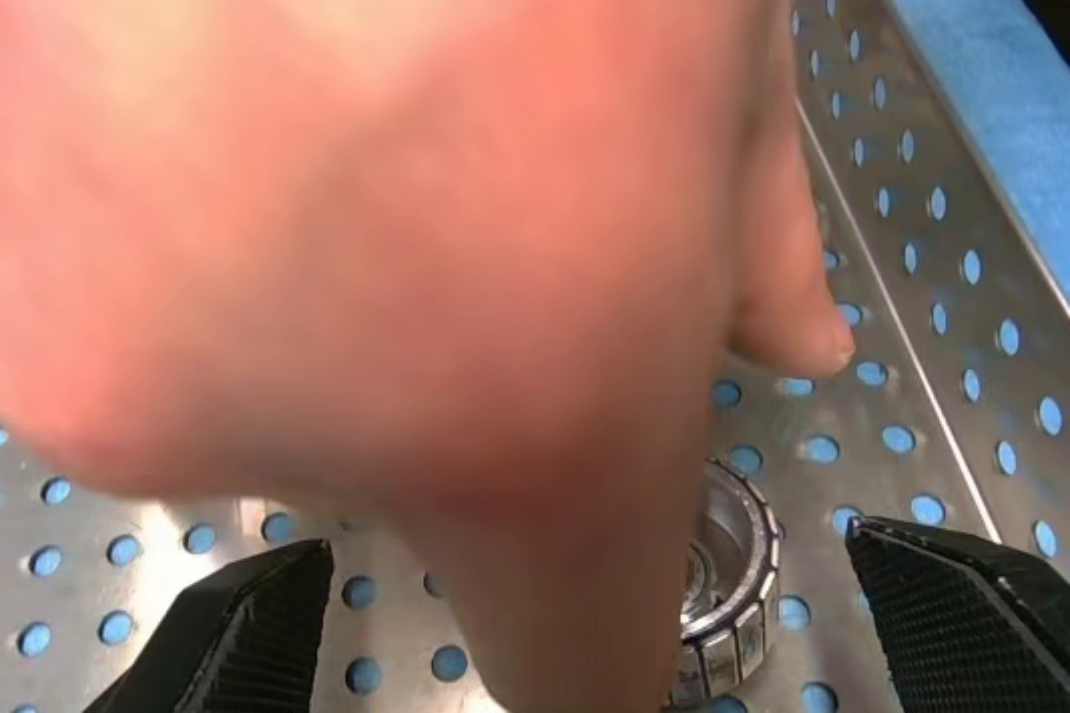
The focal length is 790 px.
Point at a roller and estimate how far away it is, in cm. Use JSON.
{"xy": [727, 601], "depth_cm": 12.0}
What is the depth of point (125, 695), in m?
0.066
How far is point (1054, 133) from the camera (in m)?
0.168
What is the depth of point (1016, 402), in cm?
15.0
